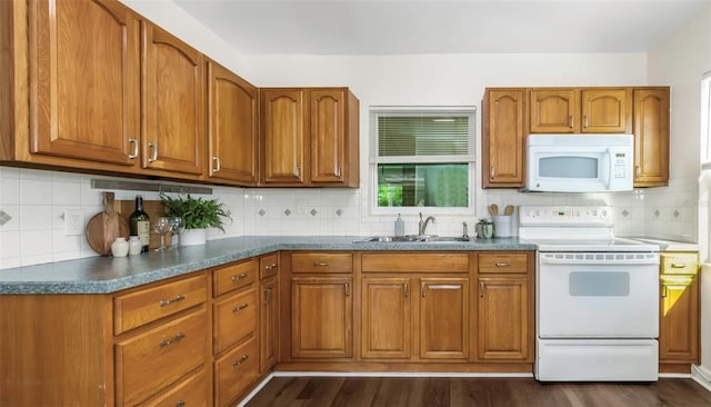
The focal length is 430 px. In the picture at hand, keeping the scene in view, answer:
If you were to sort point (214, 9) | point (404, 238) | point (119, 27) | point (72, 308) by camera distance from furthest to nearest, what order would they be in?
point (404, 238)
point (214, 9)
point (119, 27)
point (72, 308)

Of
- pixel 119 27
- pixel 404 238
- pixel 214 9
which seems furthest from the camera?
pixel 404 238

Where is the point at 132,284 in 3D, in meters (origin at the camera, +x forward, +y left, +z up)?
(1.57, 0.82, -0.29)

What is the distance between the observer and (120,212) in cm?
237

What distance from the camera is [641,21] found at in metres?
2.99

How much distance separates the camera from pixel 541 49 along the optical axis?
351 centimetres

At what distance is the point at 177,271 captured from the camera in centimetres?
185

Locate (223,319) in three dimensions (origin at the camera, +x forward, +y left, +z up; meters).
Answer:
(2.28, 0.70, -0.62)

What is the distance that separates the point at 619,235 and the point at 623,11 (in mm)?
1730

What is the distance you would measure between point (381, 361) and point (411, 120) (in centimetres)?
201

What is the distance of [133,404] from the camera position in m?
1.59

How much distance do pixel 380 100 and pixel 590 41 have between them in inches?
66.6

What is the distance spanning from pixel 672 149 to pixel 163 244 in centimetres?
365

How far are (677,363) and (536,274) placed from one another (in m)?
1.13

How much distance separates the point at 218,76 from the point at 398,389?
7.58ft

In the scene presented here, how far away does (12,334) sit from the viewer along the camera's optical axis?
1480 mm

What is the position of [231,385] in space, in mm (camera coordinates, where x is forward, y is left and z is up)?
(2367, 682, -1001)

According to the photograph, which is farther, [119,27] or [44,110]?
[119,27]

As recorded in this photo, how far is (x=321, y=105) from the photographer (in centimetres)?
327

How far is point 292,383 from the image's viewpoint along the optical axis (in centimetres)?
291

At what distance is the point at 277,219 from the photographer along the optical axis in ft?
12.3

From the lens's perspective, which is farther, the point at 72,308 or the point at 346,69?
the point at 346,69

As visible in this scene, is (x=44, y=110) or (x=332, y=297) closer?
(x=44, y=110)
